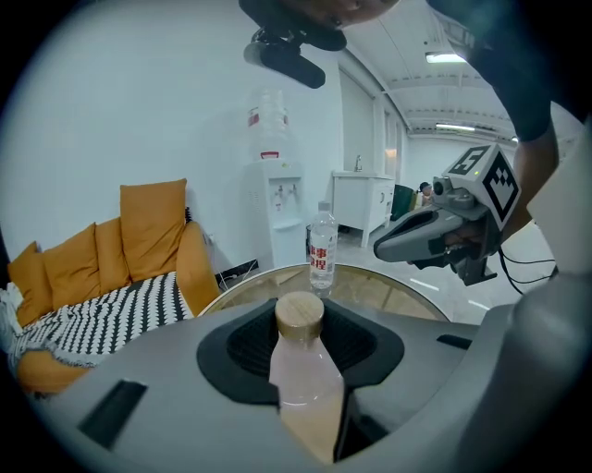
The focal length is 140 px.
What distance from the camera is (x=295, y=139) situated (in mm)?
1163

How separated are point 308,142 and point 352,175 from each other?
0.59m

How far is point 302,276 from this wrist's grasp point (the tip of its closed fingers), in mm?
352

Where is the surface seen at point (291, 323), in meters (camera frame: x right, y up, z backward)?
(-0.002, -0.052, -0.072)

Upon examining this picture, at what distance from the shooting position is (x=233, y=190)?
964mm

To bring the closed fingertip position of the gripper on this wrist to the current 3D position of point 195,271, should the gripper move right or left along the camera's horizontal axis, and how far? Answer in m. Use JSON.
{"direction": "left", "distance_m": 0.276}

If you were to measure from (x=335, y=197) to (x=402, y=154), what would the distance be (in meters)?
3.87

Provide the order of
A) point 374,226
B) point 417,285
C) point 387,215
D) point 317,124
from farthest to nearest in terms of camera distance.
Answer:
point 387,215
point 374,226
point 317,124
point 417,285

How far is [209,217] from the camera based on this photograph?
2.972 ft

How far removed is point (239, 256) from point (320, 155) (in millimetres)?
1326

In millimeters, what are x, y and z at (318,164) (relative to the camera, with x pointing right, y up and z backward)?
(255, 750, -1423)

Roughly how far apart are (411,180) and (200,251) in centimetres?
587.5

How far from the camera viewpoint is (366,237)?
1.53 meters

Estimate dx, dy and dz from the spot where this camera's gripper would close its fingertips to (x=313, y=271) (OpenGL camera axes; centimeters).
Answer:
(4.0, -4.9, -25.4)

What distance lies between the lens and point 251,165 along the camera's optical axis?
83.0 cm

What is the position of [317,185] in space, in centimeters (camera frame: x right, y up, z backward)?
(24.8, 53.4, -148.5)

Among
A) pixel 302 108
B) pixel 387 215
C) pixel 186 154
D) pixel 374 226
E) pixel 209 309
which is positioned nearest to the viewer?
pixel 209 309

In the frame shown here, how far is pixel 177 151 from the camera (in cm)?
65.0

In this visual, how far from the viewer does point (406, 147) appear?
3.56 m

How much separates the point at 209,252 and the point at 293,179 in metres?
0.82

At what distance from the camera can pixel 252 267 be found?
120.7cm

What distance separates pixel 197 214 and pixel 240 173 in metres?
0.44

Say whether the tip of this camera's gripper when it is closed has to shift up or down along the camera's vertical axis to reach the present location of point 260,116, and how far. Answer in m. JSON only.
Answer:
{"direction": "up", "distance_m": 0.771}

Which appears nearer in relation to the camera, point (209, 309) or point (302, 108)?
point (209, 309)

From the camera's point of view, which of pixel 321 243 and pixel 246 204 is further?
pixel 246 204

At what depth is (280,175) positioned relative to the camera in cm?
81.2

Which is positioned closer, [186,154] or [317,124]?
[186,154]
